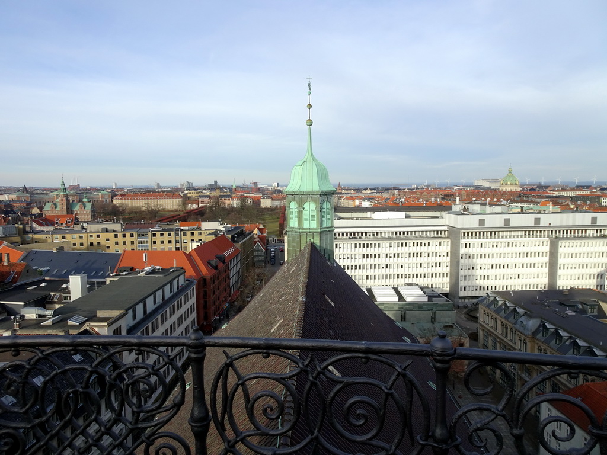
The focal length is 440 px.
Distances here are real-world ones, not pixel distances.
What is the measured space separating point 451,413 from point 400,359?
6.65 ft

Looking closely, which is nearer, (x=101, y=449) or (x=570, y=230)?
(x=101, y=449)

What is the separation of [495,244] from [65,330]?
44904mm

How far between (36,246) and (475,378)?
159ft

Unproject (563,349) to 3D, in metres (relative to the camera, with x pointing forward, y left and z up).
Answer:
(23.06, -13.48, -6.32)

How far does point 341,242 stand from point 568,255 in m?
25.7

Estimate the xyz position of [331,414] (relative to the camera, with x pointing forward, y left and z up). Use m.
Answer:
(2.70, -0.17, -1.14)

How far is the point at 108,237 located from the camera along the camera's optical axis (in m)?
59.0

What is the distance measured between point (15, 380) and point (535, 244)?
181 feet

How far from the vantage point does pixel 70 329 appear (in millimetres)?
18328

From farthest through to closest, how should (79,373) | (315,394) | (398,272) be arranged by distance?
(398,272) → (79,373) → (315,394)

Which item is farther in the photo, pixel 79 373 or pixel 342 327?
pixel 79 373

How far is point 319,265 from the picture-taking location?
1455 cm

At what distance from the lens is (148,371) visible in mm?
2732

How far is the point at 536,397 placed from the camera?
2.43m

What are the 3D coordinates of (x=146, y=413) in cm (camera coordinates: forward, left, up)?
(278, 98, -116)

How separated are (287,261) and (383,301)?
647 inches

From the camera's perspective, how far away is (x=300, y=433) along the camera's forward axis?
4348mm

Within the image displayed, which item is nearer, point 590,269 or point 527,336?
point 527,336

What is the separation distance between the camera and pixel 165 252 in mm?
38469

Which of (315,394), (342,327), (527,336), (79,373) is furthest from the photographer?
(527,336)

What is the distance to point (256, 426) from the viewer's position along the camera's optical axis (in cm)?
267

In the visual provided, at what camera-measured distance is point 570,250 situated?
49.8 meters
